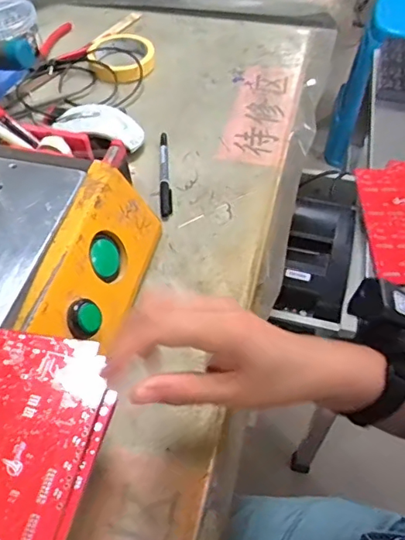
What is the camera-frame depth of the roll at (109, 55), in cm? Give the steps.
Edges: (87, 58), (154, 58)
Real span parallel to the image plane: about 9.7 cm
Apparent span = 154 - 87 = 67 px
Focal length: about 510 px
Distance = focal length * real span / apparent span = 510 * 9.7 / 67 = 73.8 cm
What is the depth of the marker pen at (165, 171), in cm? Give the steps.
Edges: (162, 133), (167, 219)
Real span parallel to the image plane: about 10.3 cm
Apparent span = sqrt((167 - 162)^2 + (219 - 133)^2) = 86 px
Distance = focal length * real span / apparent span = 510 * 10.3 / 86 = 61.1 cm
